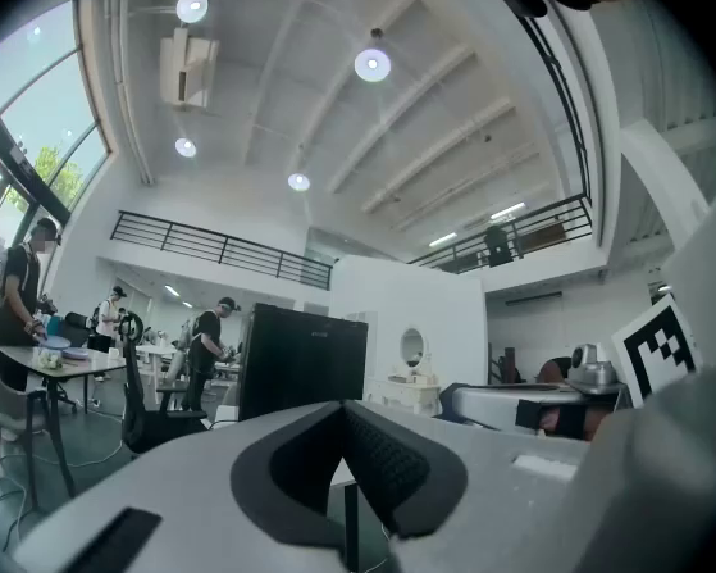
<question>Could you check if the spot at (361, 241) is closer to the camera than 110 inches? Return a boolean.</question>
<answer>false</answer>
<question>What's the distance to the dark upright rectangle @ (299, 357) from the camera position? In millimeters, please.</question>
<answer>The depth is 548 millimeters.</answer>
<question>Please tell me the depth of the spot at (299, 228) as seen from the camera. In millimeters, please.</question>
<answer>Close to 5328 millimeters.</answer>
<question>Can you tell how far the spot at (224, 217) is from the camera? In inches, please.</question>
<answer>It's roughly 165.6 inches from the lens.</answer>
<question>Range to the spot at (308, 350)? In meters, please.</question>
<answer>Depth: 0.567 meters.</answer>
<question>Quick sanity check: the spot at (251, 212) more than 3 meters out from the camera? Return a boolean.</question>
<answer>true</answer>
